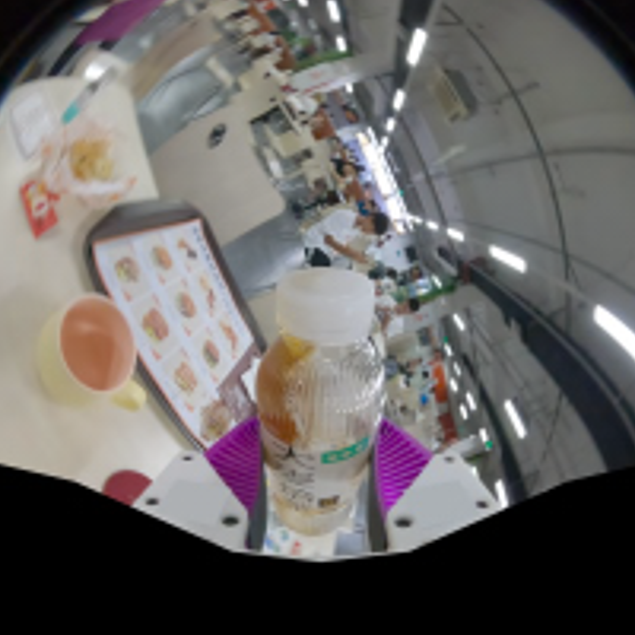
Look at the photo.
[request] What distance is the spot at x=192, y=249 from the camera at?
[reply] Approx. 45.1 centimeters
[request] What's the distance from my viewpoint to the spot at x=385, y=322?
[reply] Approx. 314.8 centimeters
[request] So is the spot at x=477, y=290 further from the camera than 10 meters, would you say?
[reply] No
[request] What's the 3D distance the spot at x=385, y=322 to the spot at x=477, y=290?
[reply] Approx. 506.1 centimeters
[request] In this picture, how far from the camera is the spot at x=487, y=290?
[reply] Approx. 533.5 centimeters
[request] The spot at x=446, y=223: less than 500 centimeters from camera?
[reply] No
